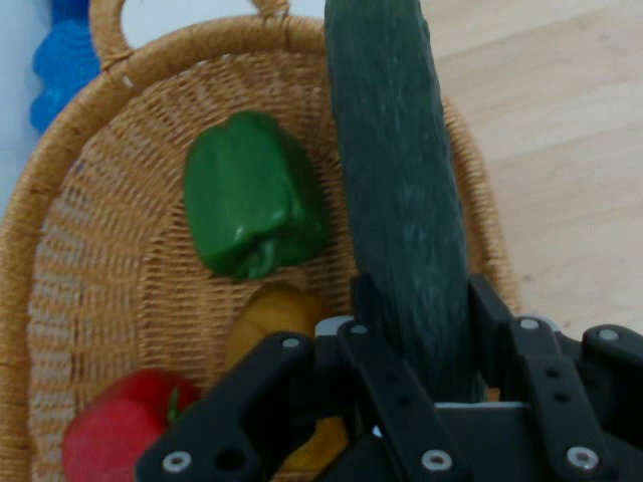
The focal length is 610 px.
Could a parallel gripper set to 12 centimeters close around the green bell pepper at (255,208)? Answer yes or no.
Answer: Yes
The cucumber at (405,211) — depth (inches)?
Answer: 6.8
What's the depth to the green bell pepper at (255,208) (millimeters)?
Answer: 310
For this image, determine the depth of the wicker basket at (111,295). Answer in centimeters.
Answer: 36.9
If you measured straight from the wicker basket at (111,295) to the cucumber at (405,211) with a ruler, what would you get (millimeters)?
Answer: 251
